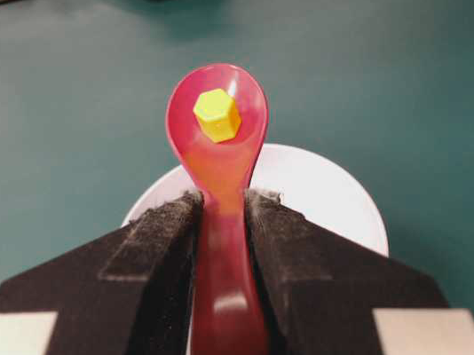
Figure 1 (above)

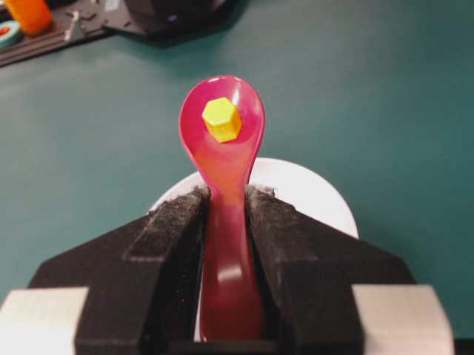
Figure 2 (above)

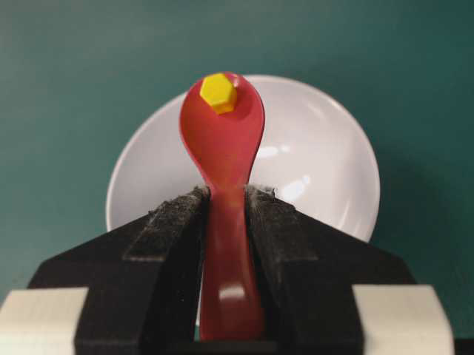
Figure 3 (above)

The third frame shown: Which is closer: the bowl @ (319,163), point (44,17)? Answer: bowl @ (319,163)
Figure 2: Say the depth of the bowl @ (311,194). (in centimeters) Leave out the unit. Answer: 35.1
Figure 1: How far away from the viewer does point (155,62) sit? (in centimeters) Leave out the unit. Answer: 54.5
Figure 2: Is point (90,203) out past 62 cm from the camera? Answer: No
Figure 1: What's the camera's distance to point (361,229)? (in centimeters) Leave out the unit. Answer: 32.6
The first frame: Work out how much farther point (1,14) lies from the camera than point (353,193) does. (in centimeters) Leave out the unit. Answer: 32.0
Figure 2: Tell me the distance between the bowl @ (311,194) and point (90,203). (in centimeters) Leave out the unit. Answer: 22.4
